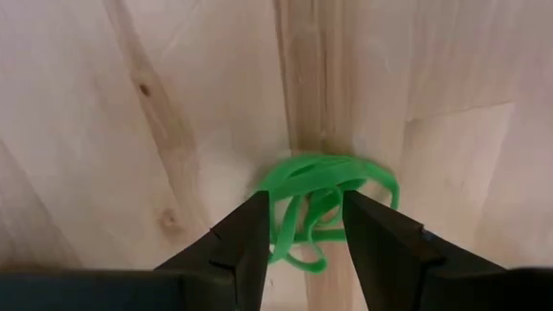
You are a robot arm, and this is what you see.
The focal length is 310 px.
Input: How long would a straight line from point (15, 179) to point (187, 166) be in centimetres?
Output: 5.8 cm.
Input: Need depth of point (18, 214) from the camera. I need it in centimetres.
Output: 11.1 cm.
Input: how far away is point (444, 176) from the camera in this shot
I need it in centimetres.
Output: 13.6 cm.
Input: From the camera, how far is point (187, 166) in centimetres?
Output: 11.3 cm.
Input: Where along the depth axis is point (15, 179), counting from the camera in centimetres?
Output: 10.5 cm.
Input: Say the depth of point (24, 124). I need it in centimetres.
Output: 9.6 cm.
Input: Find the depth of point (250, 49). I need it in centimetres.
Output: 9.6 cm.
Input: does the camera sit more than 6 cm from point (322, 120)
Reply YES or NO.
Output: YES.
